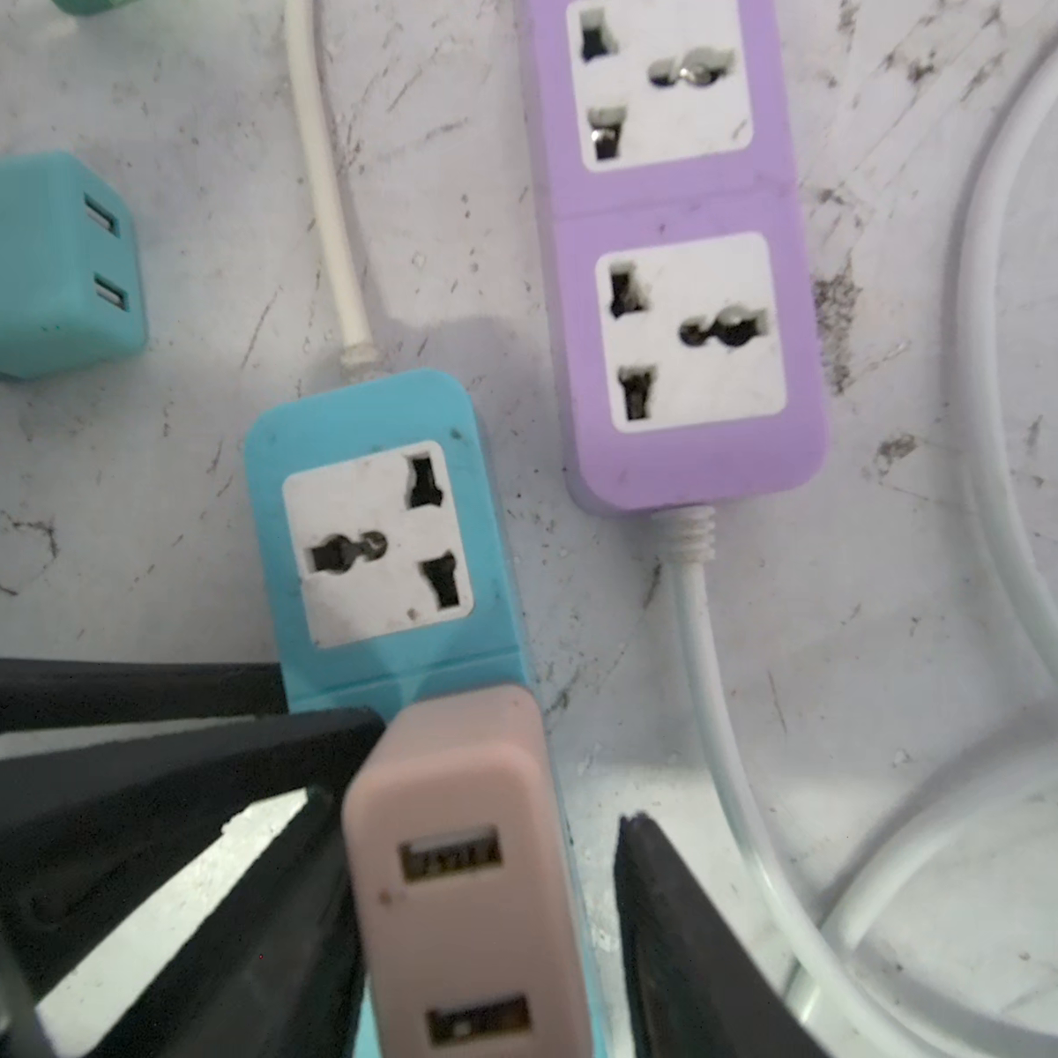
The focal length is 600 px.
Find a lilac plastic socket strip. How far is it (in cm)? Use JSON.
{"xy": [677, 209], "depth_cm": 11.8}
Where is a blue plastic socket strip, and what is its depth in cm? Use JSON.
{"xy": [368, 403], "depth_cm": 12.2}
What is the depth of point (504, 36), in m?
0.15
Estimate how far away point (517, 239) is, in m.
0.15
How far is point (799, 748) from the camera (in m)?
0.14
